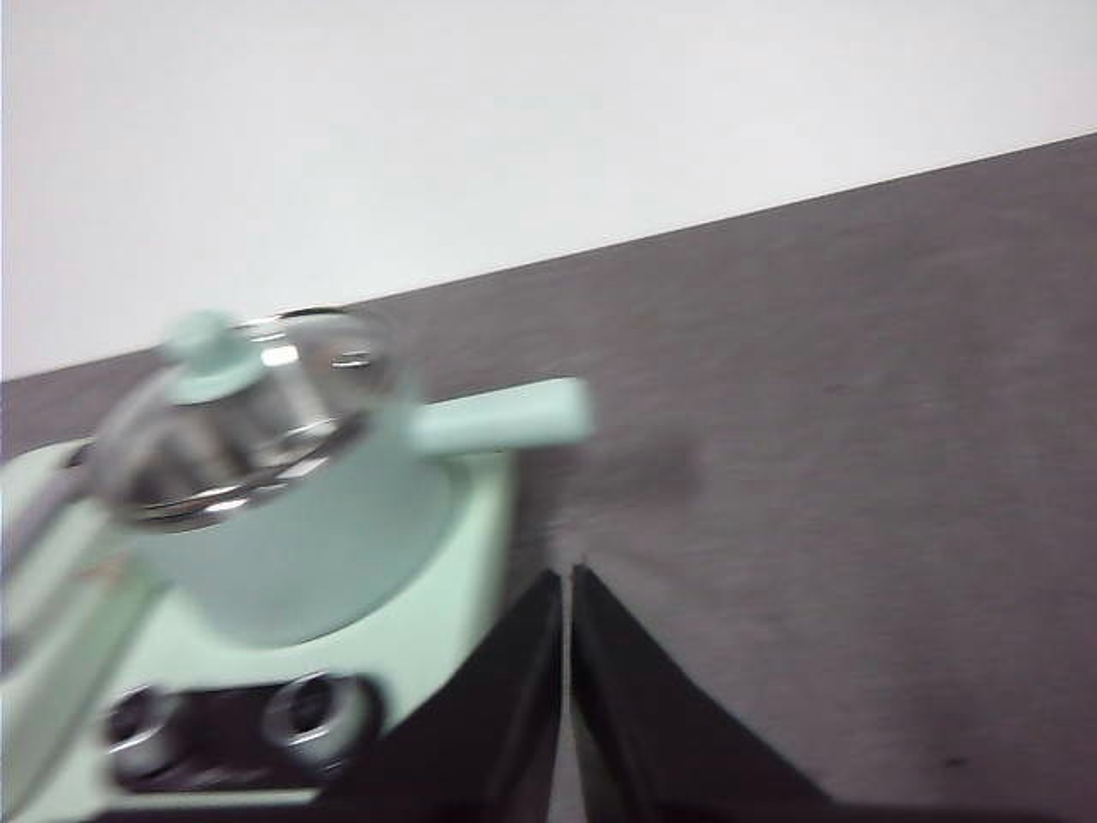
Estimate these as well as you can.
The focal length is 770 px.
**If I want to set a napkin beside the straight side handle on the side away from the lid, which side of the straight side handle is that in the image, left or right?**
Right.

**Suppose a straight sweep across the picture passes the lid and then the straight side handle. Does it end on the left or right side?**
Right.

